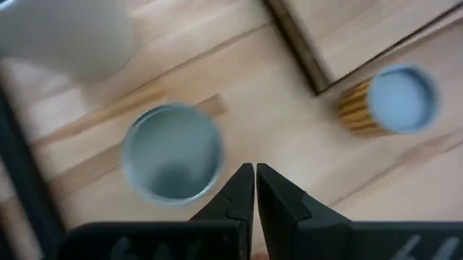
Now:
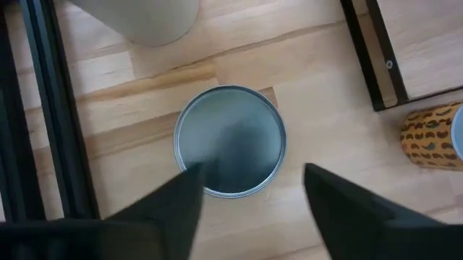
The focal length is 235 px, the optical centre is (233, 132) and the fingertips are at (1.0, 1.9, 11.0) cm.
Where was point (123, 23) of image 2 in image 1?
[60, 63]
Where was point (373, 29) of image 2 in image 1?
[294, 28]
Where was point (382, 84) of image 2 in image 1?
[313, 73]
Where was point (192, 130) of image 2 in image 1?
[141, 152]
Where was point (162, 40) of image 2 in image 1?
[106, 72]
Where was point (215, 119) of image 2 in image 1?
[159, 138]
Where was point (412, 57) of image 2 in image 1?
[332, 43]
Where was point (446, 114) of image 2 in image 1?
[366, 88]
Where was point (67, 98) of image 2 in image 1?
[24, 145]
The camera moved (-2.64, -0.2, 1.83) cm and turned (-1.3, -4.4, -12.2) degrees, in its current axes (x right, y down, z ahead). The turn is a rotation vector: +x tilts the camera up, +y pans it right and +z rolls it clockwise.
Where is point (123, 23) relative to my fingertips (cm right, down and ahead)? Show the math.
Match in image 1: (60, 63)
Lens distortion: small
Without the rotation = (60, 63) rotated by (1.3, 4.4, 12.2) degrees = (103, 29)
Parallax in x = 103 − 123 = -20 px
Pixels from centre = 103 − 233 = -130 px
Depth = (focal length × move right − pixels from centre × move ahead) ÷ parallax = (235 × (-2.64) − (-130) × 1.83) ÷ (-20) = (-620.4 − (-237.9)) ÷ (-20) = -382.5 ÷ (-20) = 19.1 cm
Right of the camera ≈ -9.1 cm
Down from the camera ≈ -9.0 cm
From the fingertips = (right, down, depth) − fingertips = (-9.1, -9.0, 19.1) − (1.0, 1.9, 11.0) = (-10.1, -10.9, 8.1) cm
Between the fingers? no
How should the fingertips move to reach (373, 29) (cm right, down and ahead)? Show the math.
Match in image 1: (294, 28)
Lens distortion: small
Without the rotation = (294, 28) rotated by (1.3, 4.4, 12.2) degrees = (336, 37)
Parallax in x = 336 − 373 = -37 px
Pixels from centre = 336 − 233 = 103 px
Depth = (focal length × move right − pixels from centre × move ahead) ÷ parallax = (235 × (-2.64) − 103 × 1.83) ÷ (-37) = (-620.4 − 188.49) ÷ (-37) = -808.89 ÷ (-37) = 21.9 cm
Right of the camera ≈ 13.3 cm
Down from the camera ≈ -9.6 cm
From the fingertips = (right, down, depth) − fingertips = (13.3, -9.6, 21.9) − (1.0, 1.9, 11.0) = (12.3, -11.5, 10.9) cm
Between the fingers? no
